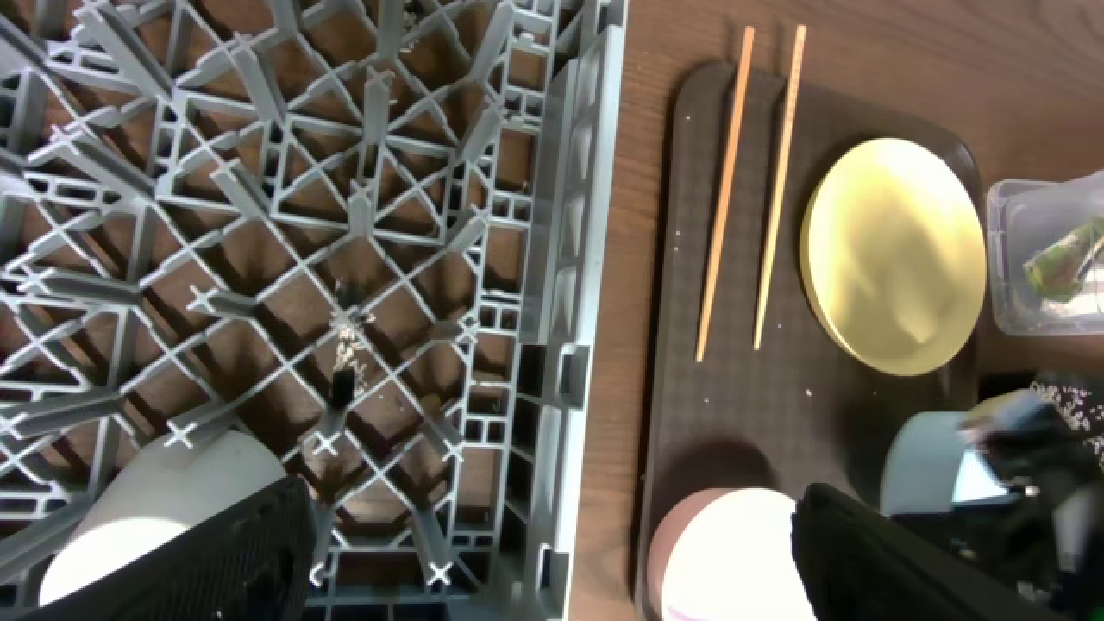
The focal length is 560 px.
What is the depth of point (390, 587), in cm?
31.6
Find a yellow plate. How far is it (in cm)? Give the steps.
Location: (890, 232)
Opposite edges: (894, 140), (894, 373)
Size in pixels = 373 - 140 = 233 px
True size ~ 18.3 cm
Depth = focal length * true size / size in pixels = 560 * 18.3 / 233 = 44.0 cm
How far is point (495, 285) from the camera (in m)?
0.342
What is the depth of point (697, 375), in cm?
39.1
